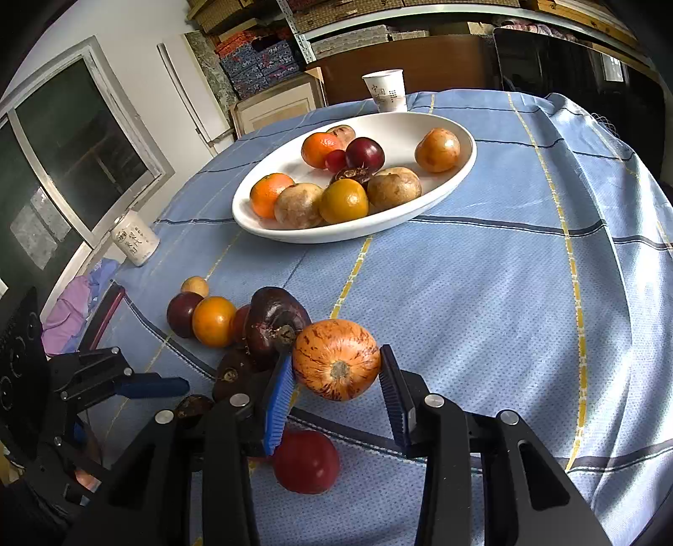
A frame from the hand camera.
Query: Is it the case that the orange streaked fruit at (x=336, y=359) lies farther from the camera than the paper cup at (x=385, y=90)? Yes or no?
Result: no
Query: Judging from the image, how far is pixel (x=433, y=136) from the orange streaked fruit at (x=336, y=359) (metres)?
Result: Approximately 0.200 metres.
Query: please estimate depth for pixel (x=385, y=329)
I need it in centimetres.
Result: Close to 15.1 centimetres.
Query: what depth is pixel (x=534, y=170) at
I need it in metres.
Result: Roughly 0.190 metres.
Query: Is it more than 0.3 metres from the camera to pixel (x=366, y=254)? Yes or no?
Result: no
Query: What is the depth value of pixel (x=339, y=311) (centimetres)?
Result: Maybe 16.9 centimetres.
